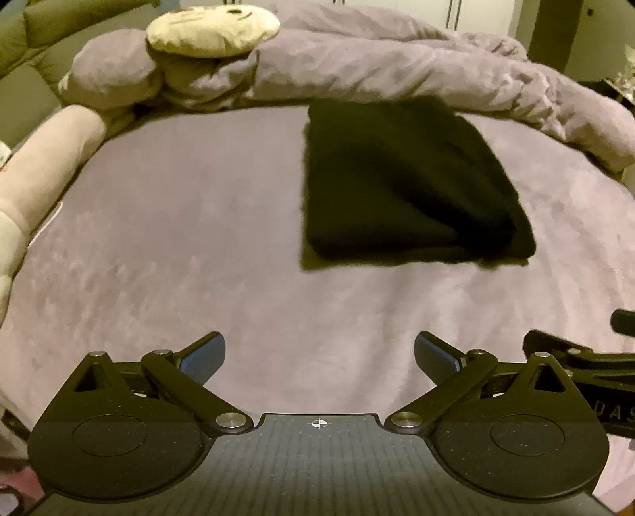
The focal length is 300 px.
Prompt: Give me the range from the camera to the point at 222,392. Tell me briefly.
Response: 239mm.

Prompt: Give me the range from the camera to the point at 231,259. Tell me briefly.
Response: About 324mm from the camera.

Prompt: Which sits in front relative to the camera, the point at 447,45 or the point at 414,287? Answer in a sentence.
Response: The point at 414,287 is nearer.

